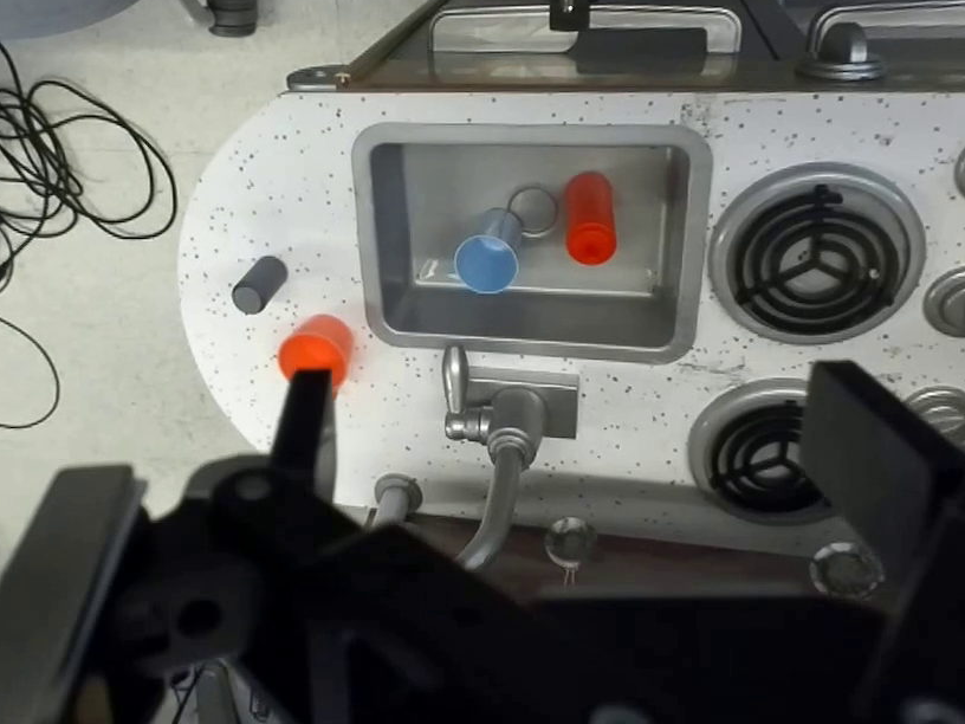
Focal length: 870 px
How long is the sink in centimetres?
Roughly 25.6 cm at its longest.

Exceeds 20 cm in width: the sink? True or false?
False.

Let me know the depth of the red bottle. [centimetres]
It's 59.0 cm away.

